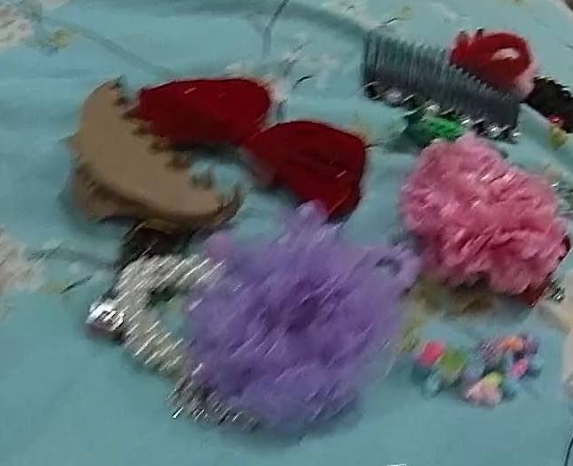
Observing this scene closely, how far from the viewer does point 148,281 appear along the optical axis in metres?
0.195

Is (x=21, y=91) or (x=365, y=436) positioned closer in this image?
(x=365, y=436)

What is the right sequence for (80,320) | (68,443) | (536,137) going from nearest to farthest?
(68,443)
(80,320)
(536,137)

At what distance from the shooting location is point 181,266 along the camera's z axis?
200mm

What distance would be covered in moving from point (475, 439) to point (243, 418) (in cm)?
8.4

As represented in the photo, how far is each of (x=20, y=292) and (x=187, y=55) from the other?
157mm

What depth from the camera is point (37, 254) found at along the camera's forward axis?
19.1 cm

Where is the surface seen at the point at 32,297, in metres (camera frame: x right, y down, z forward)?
(-0.088, 0.021, 0.178)

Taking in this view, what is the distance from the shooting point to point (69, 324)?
0.580ft

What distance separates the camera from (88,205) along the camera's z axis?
208 mm

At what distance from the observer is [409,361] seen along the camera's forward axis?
0.646 ft

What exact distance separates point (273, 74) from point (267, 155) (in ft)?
0.216

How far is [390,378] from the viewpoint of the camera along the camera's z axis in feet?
0.621

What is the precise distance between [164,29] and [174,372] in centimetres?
19.3

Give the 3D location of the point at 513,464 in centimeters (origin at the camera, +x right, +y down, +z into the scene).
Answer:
(8.7, 7.8, 17.8)

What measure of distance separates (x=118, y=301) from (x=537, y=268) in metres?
0.183

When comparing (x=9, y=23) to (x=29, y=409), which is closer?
(x=29, y=409)

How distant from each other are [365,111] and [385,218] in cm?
7.7

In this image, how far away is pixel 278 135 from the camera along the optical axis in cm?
25.2

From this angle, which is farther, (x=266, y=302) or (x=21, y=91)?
(x=21, y=91)

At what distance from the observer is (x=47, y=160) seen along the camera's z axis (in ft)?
0.724

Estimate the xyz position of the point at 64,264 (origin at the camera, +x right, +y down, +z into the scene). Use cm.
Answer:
(-8.1, 1.1, 19.2)

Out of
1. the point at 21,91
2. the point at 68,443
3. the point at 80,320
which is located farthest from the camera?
the point at 21,91
